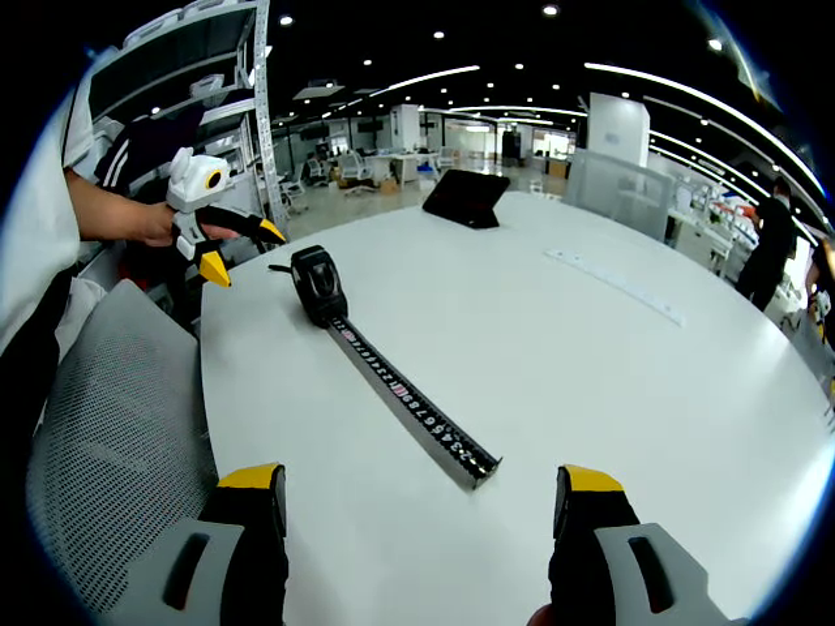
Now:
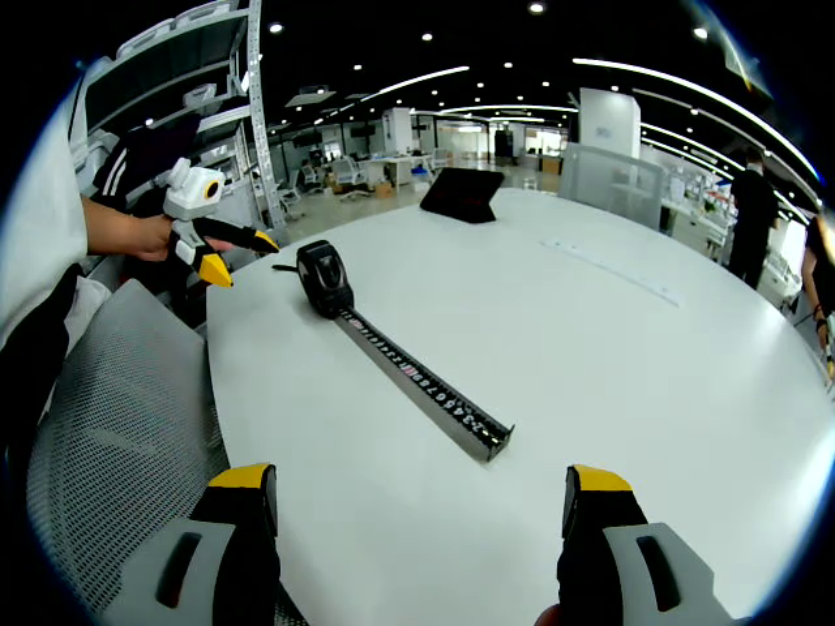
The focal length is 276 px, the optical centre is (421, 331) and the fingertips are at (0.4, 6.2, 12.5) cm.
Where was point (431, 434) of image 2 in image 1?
[419, 457]
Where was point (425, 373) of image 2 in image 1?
[416, 394]
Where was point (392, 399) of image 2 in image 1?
[381, 416]
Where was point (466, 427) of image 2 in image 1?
[453, 455]
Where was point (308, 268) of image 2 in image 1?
[301, 274]
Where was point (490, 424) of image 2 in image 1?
[478, 453]
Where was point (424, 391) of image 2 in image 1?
[413, 414]
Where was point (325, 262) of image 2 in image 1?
[318, 270]
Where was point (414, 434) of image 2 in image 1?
[401, 458]
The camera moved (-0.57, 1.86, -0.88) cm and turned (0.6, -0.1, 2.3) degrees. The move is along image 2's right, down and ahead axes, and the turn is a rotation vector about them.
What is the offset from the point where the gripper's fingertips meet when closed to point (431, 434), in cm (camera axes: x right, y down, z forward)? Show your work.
Match in image 1: (419, 457)
Lens distortion: too large to triangulate
Estimated depth ≈ 19.8 cm
Right of the camera ≈ 0.7 cm
Down from the camera ≈ 7.8 cm
Offset = (right, down, depth) − fingertips = (0.7, 7.8, 19.8) − (0.4, 6.2, 12.5) = (0.3, 1.6, 7.3) cm
Would closing now pinch that exact spot? no
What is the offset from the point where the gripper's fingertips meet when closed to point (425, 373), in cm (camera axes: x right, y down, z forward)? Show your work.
Match in image 1: (416, 394)
Lens distortion: small
Without the rotation = (416, 394) rotated by (-0.6, 0.1, -2.3) degrees = (419, 397)
Parallax in y = 397 − 373 = 24 px
Pixels from centre = 397 − 331 = 66 px
Depth = (focal length × move down − pixels from centre × move ahead) ÷ parallax = (276 × 1.86 − 66 × (-0.88)) ÷ 24 = (513.36 − (-58.08)) ÷ 24 = 571.44 ÷ 24 = 23.8 cm
Right of the camera = (x − centre x) × depth ÷ focal length = (425 − 421) × 23.8 ÷ 276 = 0.3 cm
Down from the camera = (y − centre y) × depth ÷ focal length = (373 − 331) × 23.8 ÷ 276 = 3.6 cm
Offset = (right, down, depth) − fingertips = (0.3, 3.6, 23.8) − (0.4, 6.2, 12.5) = (-0.1, -2.6, 11.3) cm
Would closing now pinch that exact spot? no
